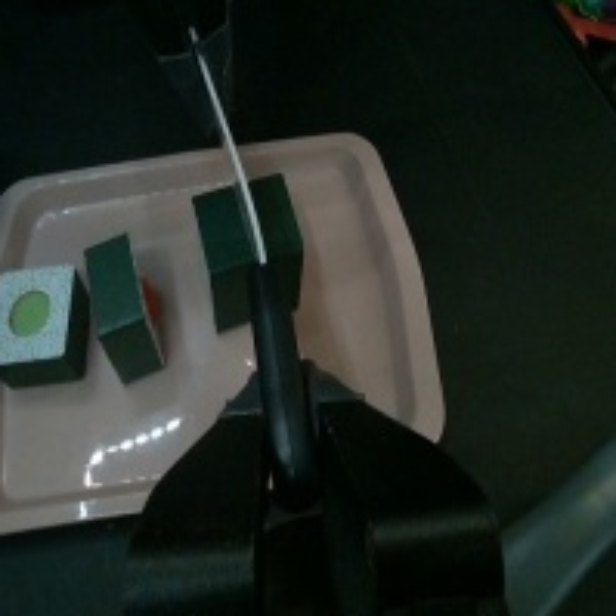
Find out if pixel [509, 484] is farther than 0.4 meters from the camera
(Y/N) N
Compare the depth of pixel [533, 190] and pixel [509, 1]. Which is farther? pixel [509, 1]
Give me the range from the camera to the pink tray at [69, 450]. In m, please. 0.201
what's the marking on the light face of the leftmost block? it's a green circle on a speckled whitish background.
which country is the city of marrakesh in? marrakesh is in morocco.
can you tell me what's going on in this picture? a black gripper is holding a knife over a pale pinkish tray on a dark surface. a few dark green blocks that look like toy sushi pieces are sitting on the tray. the lighting is pretty dim.
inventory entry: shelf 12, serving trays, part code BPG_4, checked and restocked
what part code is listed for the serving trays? it's BPG_4
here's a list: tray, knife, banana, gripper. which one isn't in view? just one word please banana
